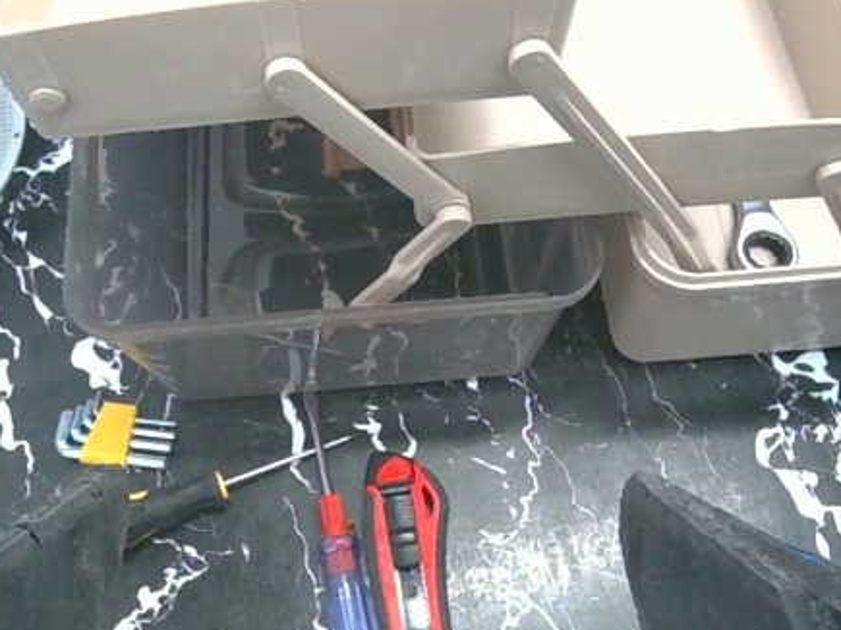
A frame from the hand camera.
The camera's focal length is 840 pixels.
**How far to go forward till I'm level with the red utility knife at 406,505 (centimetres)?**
Estimated 12.3 cm.

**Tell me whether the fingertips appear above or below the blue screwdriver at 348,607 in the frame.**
The fingertips appear above the blue screwdriver at 348,607 in the frame.

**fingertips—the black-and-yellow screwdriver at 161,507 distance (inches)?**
Around 10.2 in, I'd say.

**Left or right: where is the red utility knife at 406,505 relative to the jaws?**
Easy: right.

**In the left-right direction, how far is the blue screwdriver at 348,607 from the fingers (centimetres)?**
1.3 cm left.

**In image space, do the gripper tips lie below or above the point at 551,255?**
In the image, the gripper tips are below the point at 551,255.

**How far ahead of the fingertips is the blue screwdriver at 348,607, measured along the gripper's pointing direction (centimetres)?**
7.8 cm from the fingertips.

